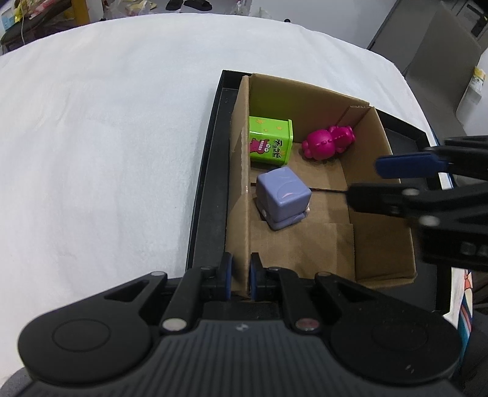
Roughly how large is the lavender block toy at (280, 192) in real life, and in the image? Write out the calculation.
Actual size ~ 5.9 cm
Edge pixels: (272, 170), (293, 223)
Apparent size = sqrt((293 - 272)**2 + (223 - 170)**2) = 57 px
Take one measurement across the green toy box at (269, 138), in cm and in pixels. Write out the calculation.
Actual size ~ 4.9 cm
Edge pixels: (267, 163), (271, 118)
Apparent size = sqrt((271 - 267)**2 + (163 - 118)**2) = 45 px
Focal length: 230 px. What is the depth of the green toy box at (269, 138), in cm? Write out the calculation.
Depth = focal length * actual size / apparent size = 230 * 4.9 / 45 = 25.0 cm
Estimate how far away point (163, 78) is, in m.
0.328
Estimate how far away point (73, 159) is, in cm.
25.3
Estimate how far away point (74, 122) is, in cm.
27.5
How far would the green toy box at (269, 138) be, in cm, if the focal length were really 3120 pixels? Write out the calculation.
Depth = focal length * actual size / apparent size = 3120 * 4.9 / 45 = 339.7 cm
